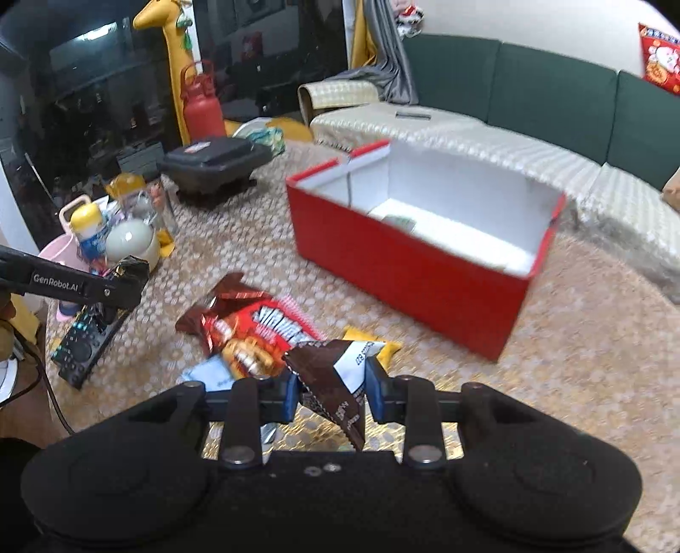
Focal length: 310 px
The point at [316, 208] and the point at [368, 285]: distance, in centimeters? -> roughly 9.7 centimeters
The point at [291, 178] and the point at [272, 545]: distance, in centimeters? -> roughly 35.6 centimeters
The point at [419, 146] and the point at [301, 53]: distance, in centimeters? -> roughly 186.5 centimeters
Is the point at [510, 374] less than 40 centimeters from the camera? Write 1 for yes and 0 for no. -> 1
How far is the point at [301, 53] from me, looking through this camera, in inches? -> roughly 65.4 inches
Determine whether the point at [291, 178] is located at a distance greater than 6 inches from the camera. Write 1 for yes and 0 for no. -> 1
